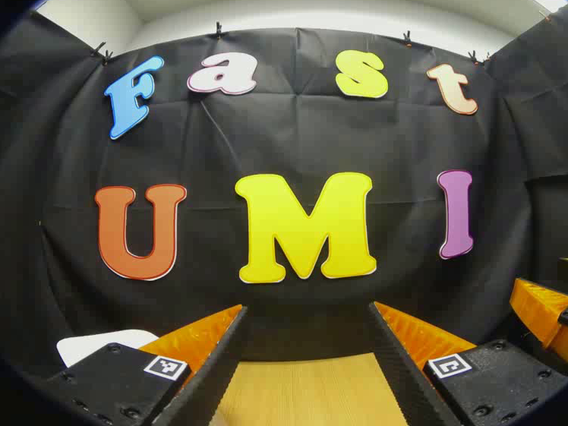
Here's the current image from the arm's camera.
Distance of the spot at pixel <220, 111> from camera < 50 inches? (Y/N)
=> Y
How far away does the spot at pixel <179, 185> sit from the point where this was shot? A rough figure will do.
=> approximately 24 inches
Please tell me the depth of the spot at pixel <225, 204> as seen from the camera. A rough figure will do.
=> approximately 23 inches
